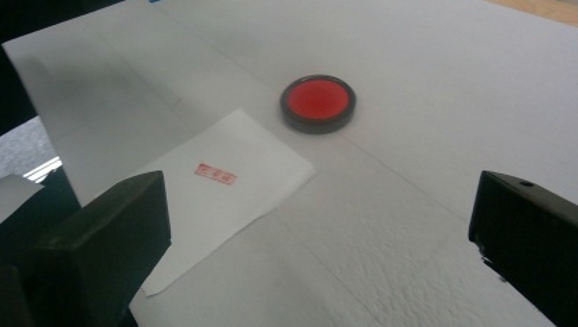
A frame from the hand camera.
Q: Work out which of pixel x=181, y=315 and pixel x=161, y=231 is closer to the camera.
A: pixel x=161, y=231
Q: I want to know how far pixel x=465, y=214 is from the camera. Answer in cm. Number only.
A: 20.8
Q: What's the depth of pixel x=65, y=207 in this frame (cm)? Number only.
A: 25.8
Q: For the log: distance between pixel x=181, y=315 and pixel x=98, y=63 (cm)? Number only.
A: 32.5
Q: From the camera's point of view, which is nearer: pixel x=98, y=63 or pixel x=321, y=119?
A: pixel x=321, y=119
Q: Give the depth of pixel x=559, y=126 relative to the camera. Answer in cm. Number only.
A: 24.8
